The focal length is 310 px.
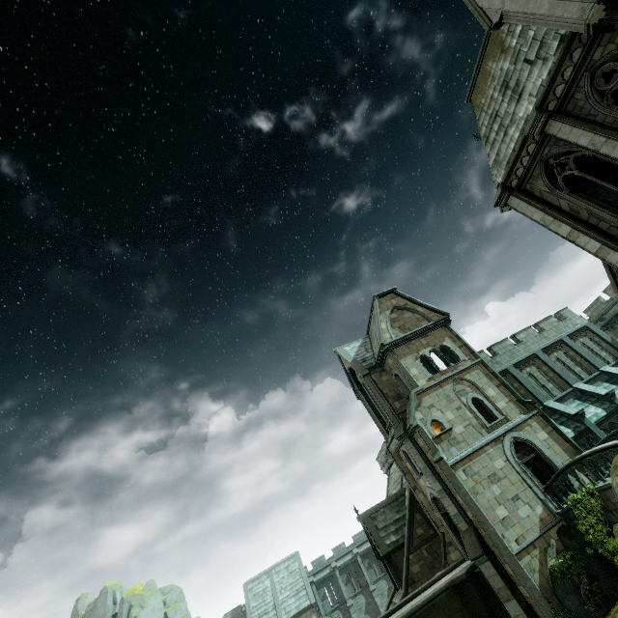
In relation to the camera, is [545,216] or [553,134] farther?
[545,216]

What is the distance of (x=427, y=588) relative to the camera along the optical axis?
19.0m

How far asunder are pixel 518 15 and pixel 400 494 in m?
32.2

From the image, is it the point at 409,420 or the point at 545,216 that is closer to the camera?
the point at 545,216

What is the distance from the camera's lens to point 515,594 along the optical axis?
15.8 m

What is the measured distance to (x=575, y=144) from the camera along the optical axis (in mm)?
12344

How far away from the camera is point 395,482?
112 ft

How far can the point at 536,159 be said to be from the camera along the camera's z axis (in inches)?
557

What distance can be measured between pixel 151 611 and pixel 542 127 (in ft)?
205

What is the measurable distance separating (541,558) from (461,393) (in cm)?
896

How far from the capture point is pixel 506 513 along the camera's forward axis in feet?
54.3

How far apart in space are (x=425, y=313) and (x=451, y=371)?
529 cm

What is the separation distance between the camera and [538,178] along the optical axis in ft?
47.5

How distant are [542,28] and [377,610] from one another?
6053cm

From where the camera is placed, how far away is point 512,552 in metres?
15.3

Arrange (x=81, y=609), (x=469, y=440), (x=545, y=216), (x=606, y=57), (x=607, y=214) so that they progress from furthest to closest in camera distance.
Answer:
(x=81, y=609) > (x=469, y=440) > (x=545, y=216) > (x=607, y=214) > (x=606, y=57)

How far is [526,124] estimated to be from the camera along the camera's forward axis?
13.9m

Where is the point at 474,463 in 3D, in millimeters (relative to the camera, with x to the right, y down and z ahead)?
(9739, 9114, 18172)

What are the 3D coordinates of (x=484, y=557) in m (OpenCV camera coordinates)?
(9.50, 13.48, 16.75)

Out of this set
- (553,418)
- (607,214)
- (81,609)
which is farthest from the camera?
(81,609)

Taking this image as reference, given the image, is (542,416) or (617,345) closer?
(542,416)

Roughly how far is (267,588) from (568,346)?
48.0 metres

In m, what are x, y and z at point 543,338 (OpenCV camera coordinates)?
(20.25, 2.55, 26.72)
